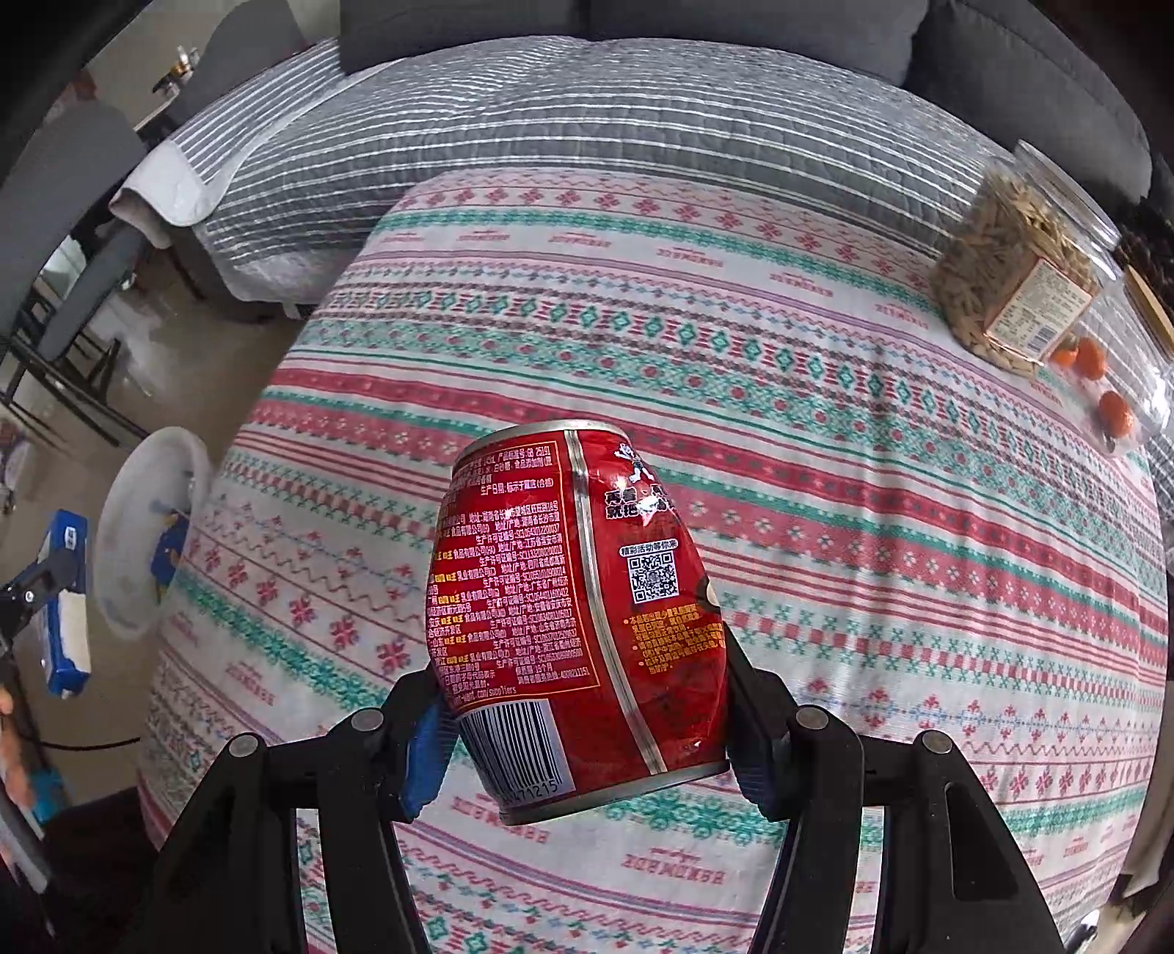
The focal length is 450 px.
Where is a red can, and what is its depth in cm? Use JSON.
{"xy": [577, 647], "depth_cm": 8.2}
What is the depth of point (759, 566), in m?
0.175
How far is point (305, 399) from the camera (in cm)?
22.6
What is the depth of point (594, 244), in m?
0.250
